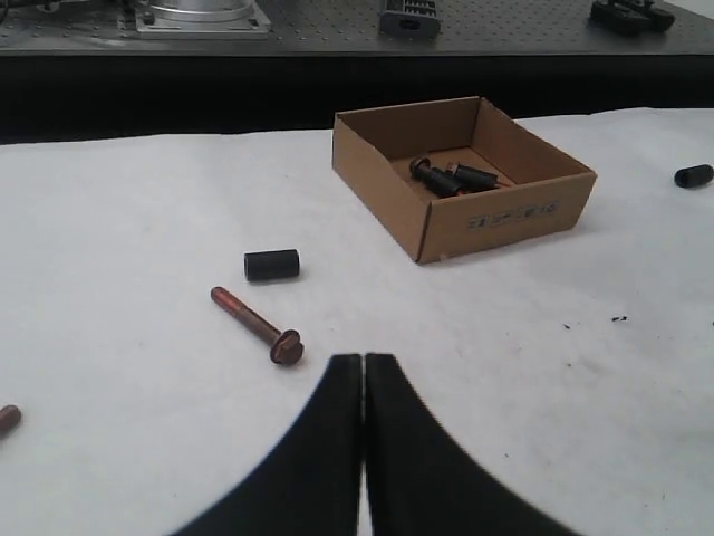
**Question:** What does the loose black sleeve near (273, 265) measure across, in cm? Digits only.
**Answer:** 1.8

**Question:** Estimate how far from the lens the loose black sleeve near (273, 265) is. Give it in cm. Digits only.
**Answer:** 34.3

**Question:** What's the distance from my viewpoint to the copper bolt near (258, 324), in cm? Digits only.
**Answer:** 30.3

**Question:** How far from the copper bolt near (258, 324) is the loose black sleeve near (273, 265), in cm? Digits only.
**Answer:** 5.1

